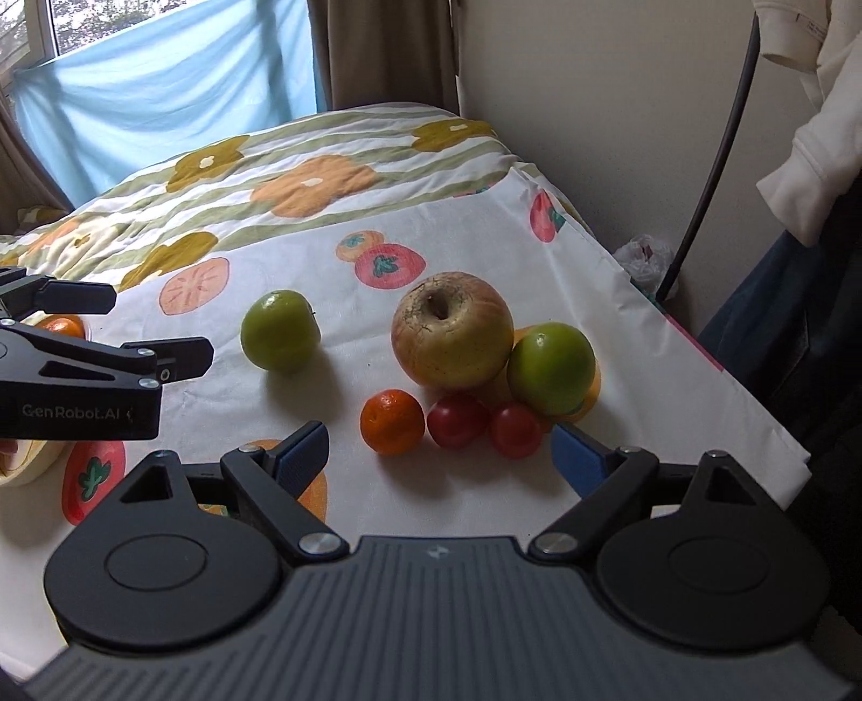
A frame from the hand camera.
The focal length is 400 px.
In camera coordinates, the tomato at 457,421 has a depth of 22 cm.
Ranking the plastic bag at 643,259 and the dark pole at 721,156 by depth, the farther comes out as the plastic bag.
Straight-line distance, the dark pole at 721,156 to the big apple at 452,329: 46 cm.
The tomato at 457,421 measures 3 cm across.
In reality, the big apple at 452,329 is 7 cm wide.
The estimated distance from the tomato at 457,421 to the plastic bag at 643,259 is 72 cm.
